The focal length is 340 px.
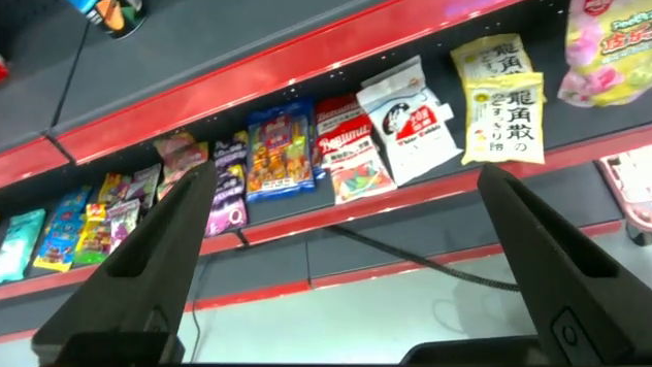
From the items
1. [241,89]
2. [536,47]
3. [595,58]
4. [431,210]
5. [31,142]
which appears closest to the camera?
[241,89]

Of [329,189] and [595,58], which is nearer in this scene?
[595,58]

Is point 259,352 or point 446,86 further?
point 259,352

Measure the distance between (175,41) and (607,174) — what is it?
1.052 m

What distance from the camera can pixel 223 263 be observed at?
3.898 feet

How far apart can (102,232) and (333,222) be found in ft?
2.080

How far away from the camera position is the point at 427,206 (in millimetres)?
1032

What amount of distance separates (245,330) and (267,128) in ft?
2.417

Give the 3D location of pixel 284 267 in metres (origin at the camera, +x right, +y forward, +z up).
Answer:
(-0.137, 1.111, -0.278)

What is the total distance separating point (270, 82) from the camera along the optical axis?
0.335 m

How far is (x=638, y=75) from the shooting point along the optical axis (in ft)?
1.797

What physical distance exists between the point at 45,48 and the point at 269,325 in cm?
94.3

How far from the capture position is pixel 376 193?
0.670 metres

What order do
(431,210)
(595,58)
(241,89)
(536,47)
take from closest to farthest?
(241,89) < (595,58) < (536,47) < (431,210)

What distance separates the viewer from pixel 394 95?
2.276 ft

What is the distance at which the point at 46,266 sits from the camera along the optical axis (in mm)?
897

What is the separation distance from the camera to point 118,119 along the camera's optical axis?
0.369 metres

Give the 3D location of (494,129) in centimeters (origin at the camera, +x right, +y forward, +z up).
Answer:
(30.9, 62.1, 9.9)

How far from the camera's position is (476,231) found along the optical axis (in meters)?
0.966

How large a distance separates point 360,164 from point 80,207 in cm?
83.2

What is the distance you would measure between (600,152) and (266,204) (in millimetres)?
646

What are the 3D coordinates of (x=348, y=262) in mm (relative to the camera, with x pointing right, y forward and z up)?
(69, 1050, -247)
